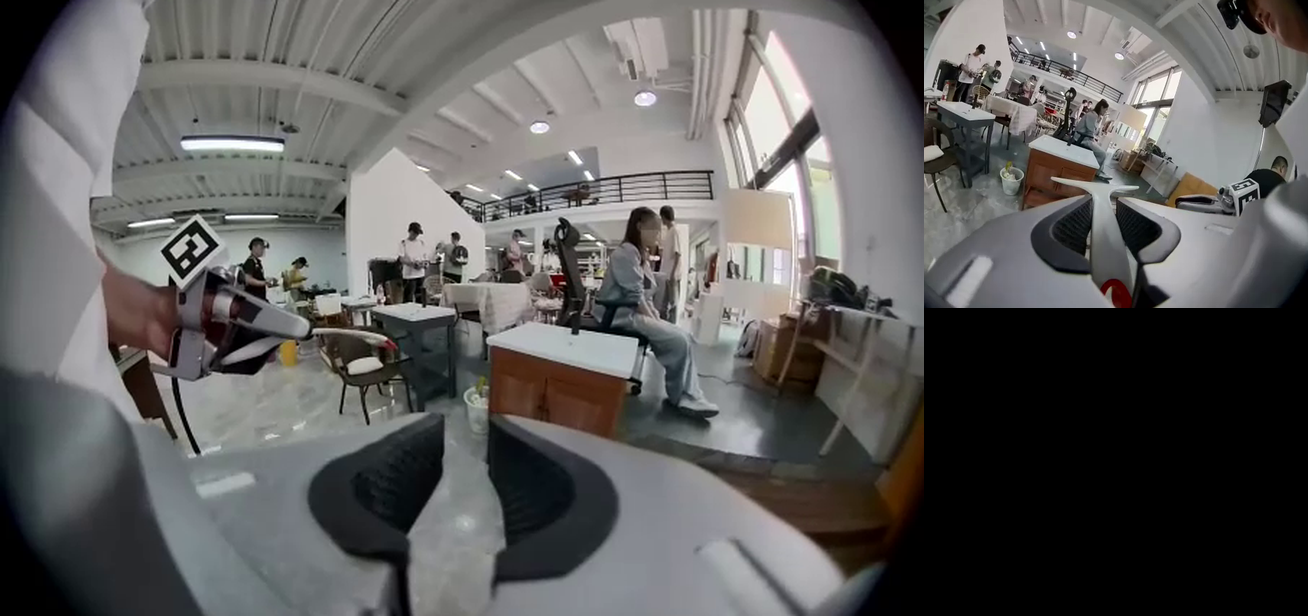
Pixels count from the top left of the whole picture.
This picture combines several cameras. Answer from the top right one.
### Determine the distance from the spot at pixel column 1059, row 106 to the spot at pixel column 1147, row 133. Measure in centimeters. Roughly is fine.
534

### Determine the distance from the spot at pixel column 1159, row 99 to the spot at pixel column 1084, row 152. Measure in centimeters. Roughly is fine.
442

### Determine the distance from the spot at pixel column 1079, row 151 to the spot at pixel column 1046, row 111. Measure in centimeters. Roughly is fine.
224

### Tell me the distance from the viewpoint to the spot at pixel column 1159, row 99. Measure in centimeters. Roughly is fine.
414

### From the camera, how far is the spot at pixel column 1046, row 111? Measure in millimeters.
2358

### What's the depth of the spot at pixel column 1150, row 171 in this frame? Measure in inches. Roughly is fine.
116

